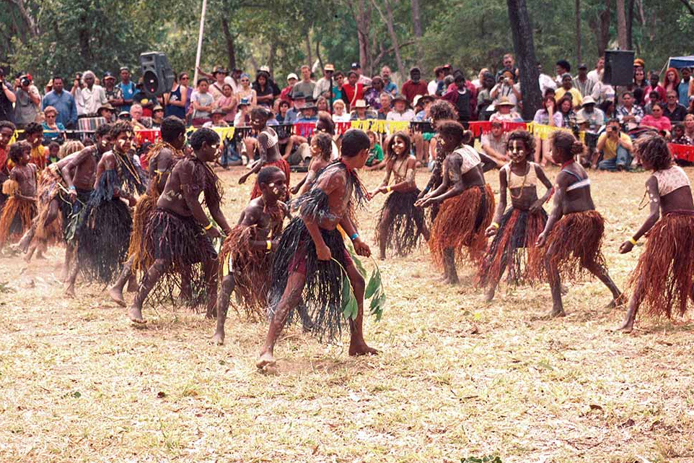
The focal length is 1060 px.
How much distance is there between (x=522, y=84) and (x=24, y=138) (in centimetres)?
1047

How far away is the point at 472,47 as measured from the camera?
1195 inches

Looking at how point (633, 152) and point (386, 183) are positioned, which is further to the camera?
point (386, 183)

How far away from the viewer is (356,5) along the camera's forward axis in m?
36.9

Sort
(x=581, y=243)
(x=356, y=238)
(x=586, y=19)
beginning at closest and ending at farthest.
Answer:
(x=356, y=238)
(x=581, y=243)
(x=586, y=19)

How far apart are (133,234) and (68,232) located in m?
1.51

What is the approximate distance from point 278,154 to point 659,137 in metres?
4.21

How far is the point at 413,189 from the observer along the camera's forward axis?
1138 centimetres

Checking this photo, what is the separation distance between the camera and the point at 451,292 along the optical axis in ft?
32.9

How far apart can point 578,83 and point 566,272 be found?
11.2 meters

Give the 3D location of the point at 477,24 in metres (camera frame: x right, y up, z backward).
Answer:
(3.73, 5.91, -30.44)

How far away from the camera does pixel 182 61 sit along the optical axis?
30.4 metres

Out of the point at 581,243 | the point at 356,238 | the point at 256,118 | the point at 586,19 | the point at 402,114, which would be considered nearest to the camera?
the point at 356,238

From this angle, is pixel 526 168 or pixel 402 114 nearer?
pixel 526 168

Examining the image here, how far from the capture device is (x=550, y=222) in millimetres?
8725

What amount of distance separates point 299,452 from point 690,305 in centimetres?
446

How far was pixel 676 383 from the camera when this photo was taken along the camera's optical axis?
6829mm

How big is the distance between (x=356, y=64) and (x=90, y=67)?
720 cm

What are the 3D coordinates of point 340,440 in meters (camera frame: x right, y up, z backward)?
(-0.04, -1.17, -5.92)

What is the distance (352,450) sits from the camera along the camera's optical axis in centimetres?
575

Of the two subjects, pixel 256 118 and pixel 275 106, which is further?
pixel 275 106

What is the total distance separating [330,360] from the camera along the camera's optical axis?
7530 mm

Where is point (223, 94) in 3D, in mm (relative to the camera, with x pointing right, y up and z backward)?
(-2267, 2526, -19527)
